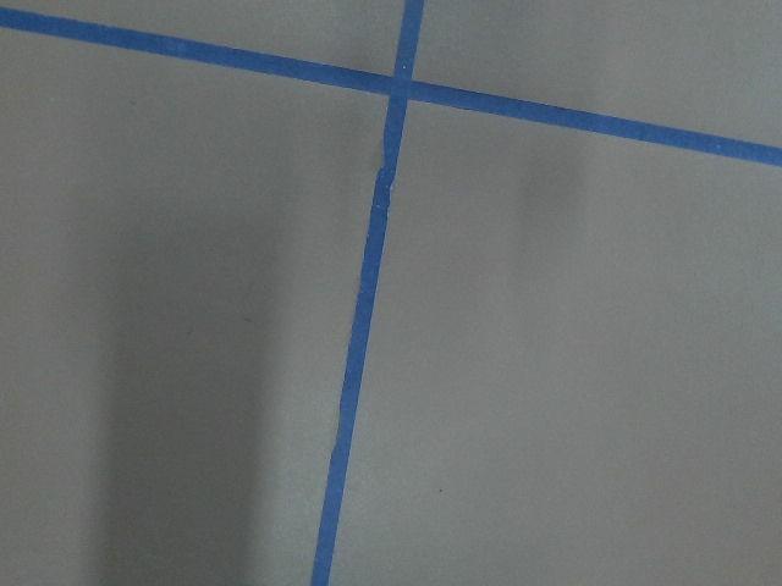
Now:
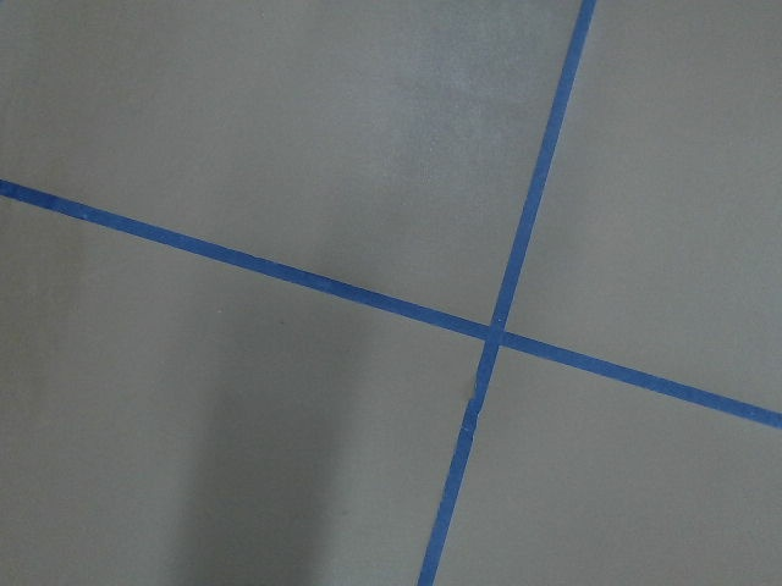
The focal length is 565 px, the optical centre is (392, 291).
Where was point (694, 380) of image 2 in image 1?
[646, 114]
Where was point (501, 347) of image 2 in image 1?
[410, 101]
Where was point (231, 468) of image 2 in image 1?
[105, 286]
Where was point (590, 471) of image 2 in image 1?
[530, 237]
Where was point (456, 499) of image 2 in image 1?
[377, 288]
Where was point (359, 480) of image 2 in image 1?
[260, 280]
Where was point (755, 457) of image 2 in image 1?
[721, 197]
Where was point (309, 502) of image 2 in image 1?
[205, 312]
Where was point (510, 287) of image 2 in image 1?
[413, 23]
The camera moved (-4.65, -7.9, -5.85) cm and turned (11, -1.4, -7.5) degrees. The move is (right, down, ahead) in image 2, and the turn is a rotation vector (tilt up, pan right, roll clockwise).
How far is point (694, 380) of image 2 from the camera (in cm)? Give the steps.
Match in image 1: (646, 114)
Lens distortion: small
Without the rotation = (646, 114) rotated by (-11, 1.4, 7.5) degrees = (667, 260)
Disparity in y = 260 - 380 = -120 px
Pixels from centre = 260 - 291 = -31 px
Depth = (focal length * move down - pixels from centre * move ahead) / disparity = (565 * (-7.9) - (-31) * (-5.85)) / (-120) = (-4463.5 - 181.35) / (-120) = -4644.85 / (-120) = 38.7 cm
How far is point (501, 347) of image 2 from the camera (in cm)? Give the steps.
Match in image 1: (410, 101)
Lens distortion: small
Without the rotation = (410, 101) rotated by (-11, 1.4, 7.5) degrees = (439, 220)
Disparity in y = 220 - 347 = -127 px
Pixels from centre = 220 - 291 = -71 px
Depth = (focal length * move down - pixels from centre * move ahead) / disparity = (565 * (-7.9) - (-71) * (-5.85)) / (-127) = (-4463.5 - 415.35) / (-127) = -4878.85 / (-127) = 38.4 cm
